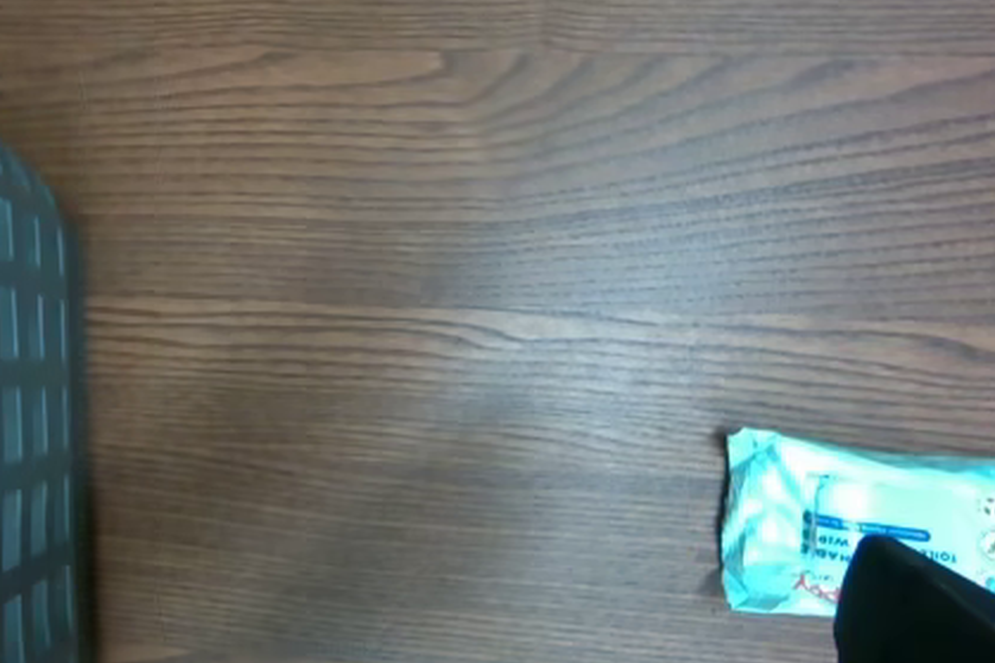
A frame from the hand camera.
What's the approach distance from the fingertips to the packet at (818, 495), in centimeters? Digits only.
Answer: 17.7
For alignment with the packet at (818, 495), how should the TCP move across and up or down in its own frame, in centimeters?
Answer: 17.6 right; 13.3 down
